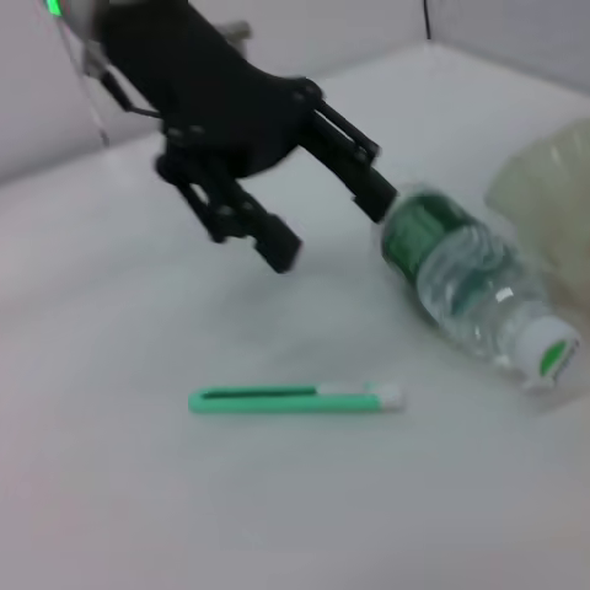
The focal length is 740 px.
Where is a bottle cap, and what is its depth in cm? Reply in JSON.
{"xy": [548, 343], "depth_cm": 36.0}
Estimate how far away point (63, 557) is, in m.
0.361
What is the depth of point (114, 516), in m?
0.376
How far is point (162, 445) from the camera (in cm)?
41.4
